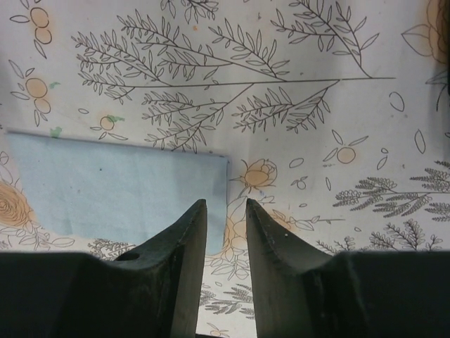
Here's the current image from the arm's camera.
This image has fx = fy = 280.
> How far across, left or right, is the light blue cloth located at <116, 193> from the jaws? In cm, please. Roughly is fine.
Left: 7cm.
> Tell me the distance between the camera and the light blue cloth located at <116, 193>. In cm, please. Roughly is fine.
18cm.
